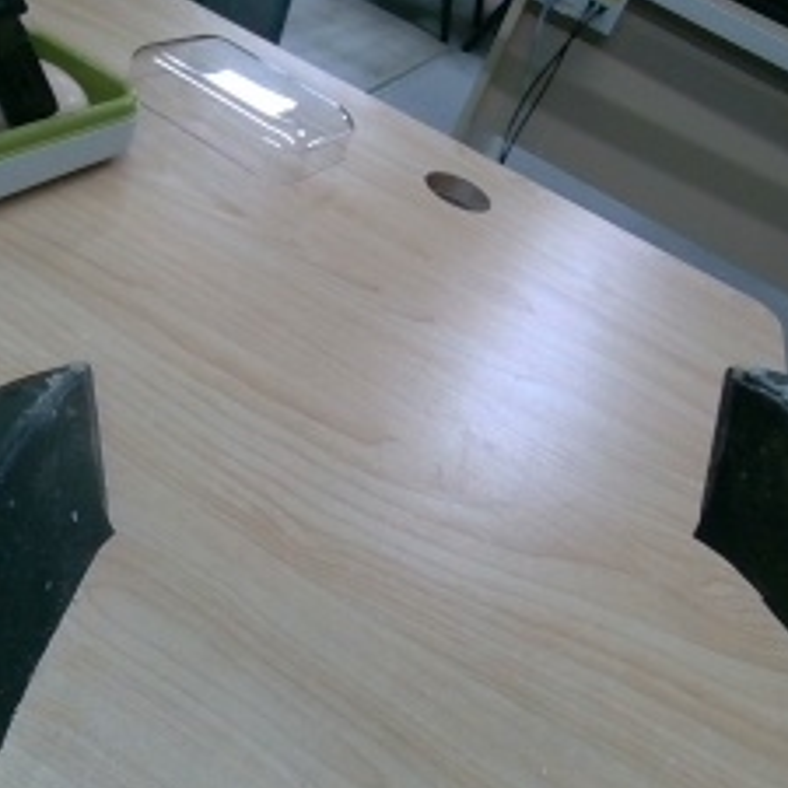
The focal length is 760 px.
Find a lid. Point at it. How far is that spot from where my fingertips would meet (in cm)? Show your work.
Where the fingertips would meet: pixel (423, 425), depth ≈ 11.2 cm
Lid: pixel (243, 106), depth ≈ 45.6 cm
Forward = object depth - fingertip depth = 45.6 - 11.2 = 34.4 cm
Right of the fingertips ≈ -8.0 cm
Down from the fingertips ≈ -17.1 cm
Distance = √(forward² + right² + down²) = √(34.4² + (-8.0)² + (-17.1)²) = 39.2 cm
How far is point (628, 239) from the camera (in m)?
0.562
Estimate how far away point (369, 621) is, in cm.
25.4
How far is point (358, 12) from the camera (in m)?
3.024
